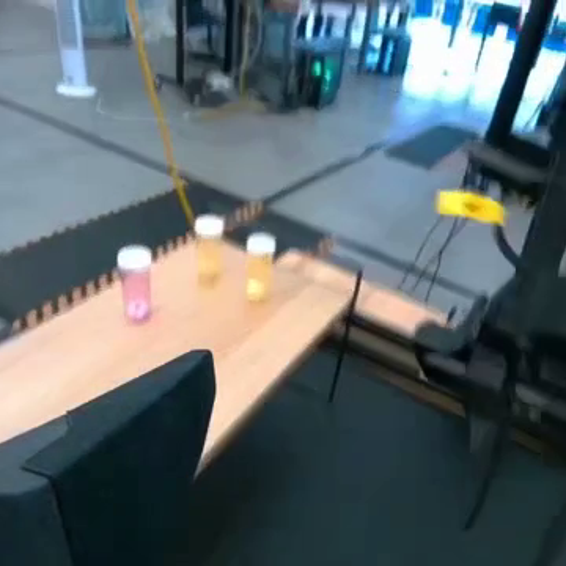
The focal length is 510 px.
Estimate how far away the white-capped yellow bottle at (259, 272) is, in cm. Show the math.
Real size: about 6.8 cm
Opposite edges: (259, 301), (261, 233)
Size in the image = sqrt((261 - 259)^2 + (301 - 233)^2) = 68 px
Depth = focal length * real size / size in the image = 510 * 6.8 / 68 = 51.0 cm
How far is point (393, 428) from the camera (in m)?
0.60
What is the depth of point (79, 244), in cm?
232.1
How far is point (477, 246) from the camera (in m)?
2.99
